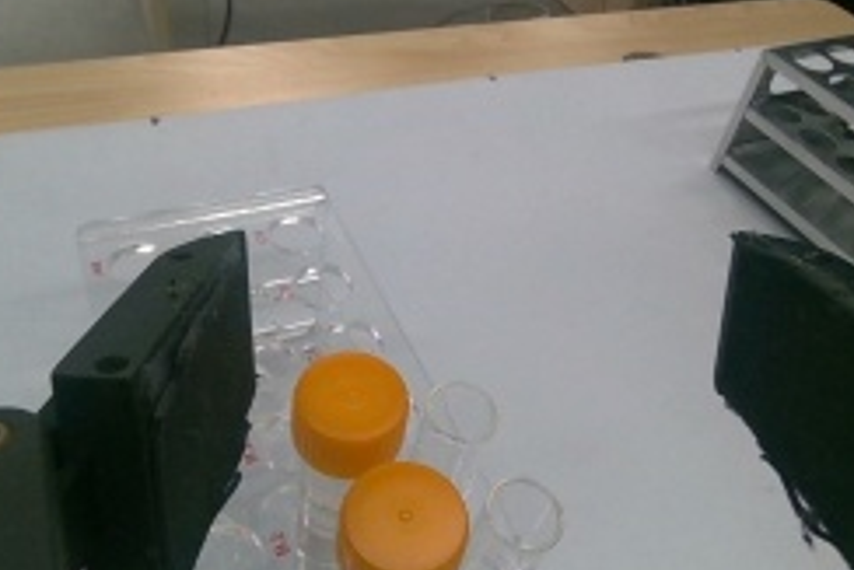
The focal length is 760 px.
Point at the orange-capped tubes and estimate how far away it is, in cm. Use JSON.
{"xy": [351, 414], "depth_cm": 13.2}
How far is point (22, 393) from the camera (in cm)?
26.6
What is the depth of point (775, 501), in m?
0.272
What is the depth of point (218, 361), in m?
0.092
